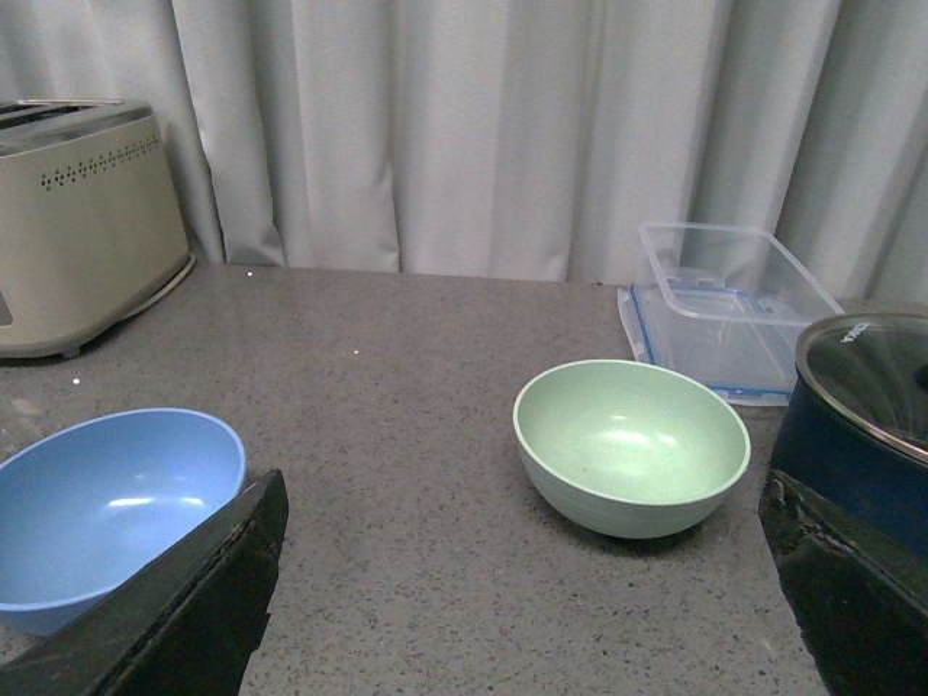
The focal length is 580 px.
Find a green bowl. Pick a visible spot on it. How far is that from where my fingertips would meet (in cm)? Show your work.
Where the fingertips would meet: pixel (509, 485), depth ≈ 10.0 cm
Green bowl: pixel (632, 450), depth ≈ 39.4 cm
Ahead = object depth − fingertip depth = 39.4 − 10.0 = 29.4 cm
Right of the fingertips ≈ 10.7 cm
Down from the fingertips ≈ 4.2 cm
Distance = √(ahead² + right² + down²) = √(29.4² + 10.7² + 4.2²) = 31.6 cm
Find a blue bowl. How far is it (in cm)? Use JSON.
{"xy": [102, 496], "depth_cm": 34.8}
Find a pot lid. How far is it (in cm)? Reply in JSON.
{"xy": [862, 361], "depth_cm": 36.0}
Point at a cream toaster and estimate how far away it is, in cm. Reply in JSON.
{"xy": [92, 228], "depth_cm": 52.0}
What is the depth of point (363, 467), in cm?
39.2
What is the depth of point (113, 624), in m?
0.07
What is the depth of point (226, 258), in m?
0.71
